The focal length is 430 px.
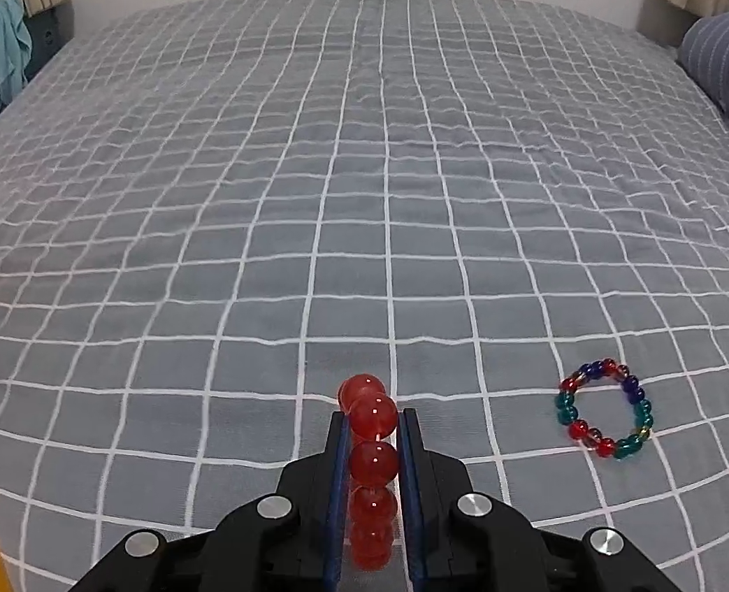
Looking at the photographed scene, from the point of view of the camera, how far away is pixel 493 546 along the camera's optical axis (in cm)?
6.4

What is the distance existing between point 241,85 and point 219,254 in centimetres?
36.3

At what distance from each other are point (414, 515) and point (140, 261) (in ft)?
0.94

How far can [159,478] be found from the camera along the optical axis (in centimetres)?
17.7

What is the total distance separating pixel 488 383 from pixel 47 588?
25.9cm

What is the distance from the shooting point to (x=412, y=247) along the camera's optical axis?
0.976 feet

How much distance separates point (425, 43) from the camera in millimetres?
634

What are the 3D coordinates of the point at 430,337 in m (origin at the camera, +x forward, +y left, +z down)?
(0.242, -0.037, 0.024)

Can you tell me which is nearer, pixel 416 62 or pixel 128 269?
pixel 128 269

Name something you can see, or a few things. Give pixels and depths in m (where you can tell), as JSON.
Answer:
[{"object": "red bracelet", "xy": [370, 460]}, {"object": "bed", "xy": [374, 145], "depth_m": 0.407}]

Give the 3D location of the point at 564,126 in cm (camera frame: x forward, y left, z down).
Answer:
(47.2, -25.0, -21.9)

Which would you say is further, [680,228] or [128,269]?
[680,228]

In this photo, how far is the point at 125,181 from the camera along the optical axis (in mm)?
376

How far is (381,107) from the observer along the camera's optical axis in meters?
0.47

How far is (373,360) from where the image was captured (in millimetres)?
231

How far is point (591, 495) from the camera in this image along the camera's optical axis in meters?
0.17

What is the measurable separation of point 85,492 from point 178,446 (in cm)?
5.9

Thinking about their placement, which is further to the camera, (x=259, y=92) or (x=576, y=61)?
(x=576, y=61)
